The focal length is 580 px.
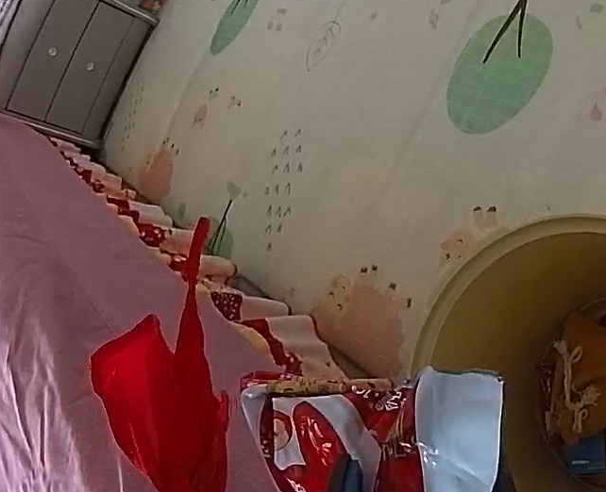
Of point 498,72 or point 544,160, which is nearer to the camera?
point 544,160

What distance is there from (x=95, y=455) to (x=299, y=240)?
2.131 ft

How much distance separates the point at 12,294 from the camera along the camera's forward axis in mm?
578

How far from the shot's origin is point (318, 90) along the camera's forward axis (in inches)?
41.71

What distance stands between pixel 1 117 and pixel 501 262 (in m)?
1.417

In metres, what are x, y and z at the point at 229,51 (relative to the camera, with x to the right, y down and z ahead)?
(-0.183, -0.458, 1.311)

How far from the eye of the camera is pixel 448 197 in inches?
32.08

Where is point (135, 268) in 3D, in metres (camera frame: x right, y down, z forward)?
(-0.219, 0.024, 0.735)

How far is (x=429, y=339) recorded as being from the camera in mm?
488

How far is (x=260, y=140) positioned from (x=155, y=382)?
0.985 meters

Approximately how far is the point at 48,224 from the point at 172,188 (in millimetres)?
558

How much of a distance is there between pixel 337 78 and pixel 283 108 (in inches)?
5.26

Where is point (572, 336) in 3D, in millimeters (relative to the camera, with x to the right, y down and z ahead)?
(290, 95, 573)

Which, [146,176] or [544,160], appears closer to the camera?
[544,160]

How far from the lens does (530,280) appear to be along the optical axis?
0.515m

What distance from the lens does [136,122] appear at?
61.26 inches

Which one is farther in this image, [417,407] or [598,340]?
[598,340]

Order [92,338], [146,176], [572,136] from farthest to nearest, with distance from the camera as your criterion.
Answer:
[146,176], [572,136], [92,338]

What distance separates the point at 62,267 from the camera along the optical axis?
0.649 metres

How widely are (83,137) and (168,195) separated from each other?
0.538 meters

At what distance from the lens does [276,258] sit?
1.026 meters

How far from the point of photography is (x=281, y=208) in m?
1.047

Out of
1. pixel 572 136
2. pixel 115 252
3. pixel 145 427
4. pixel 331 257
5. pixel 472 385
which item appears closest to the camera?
pixel 472 385
